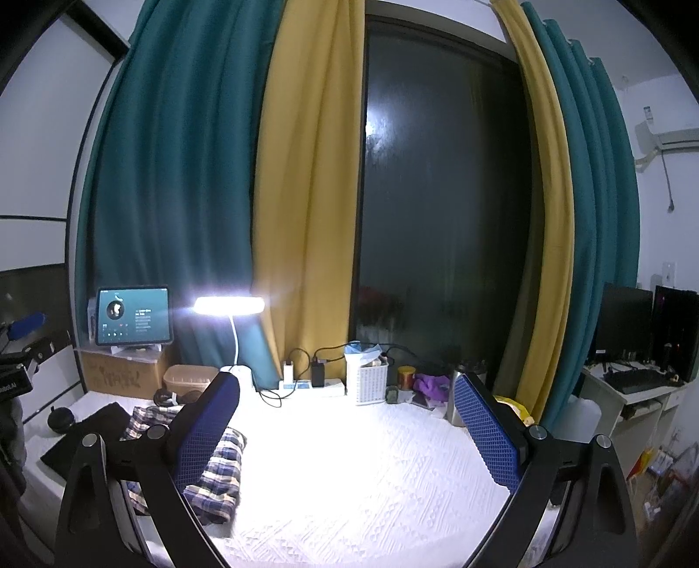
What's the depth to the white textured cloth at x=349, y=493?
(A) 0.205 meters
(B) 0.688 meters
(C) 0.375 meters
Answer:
C
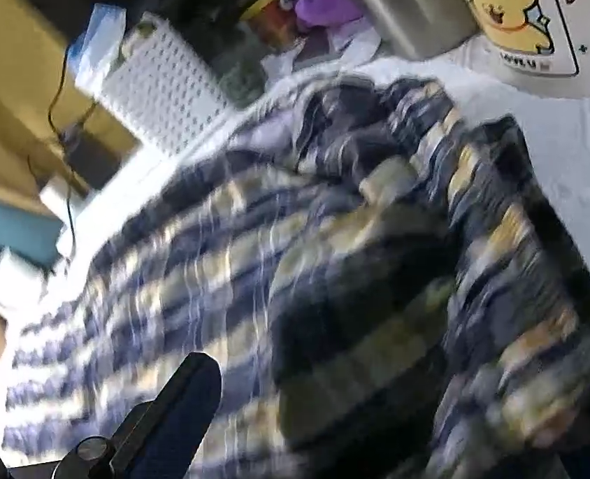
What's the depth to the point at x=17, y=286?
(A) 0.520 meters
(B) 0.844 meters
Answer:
A
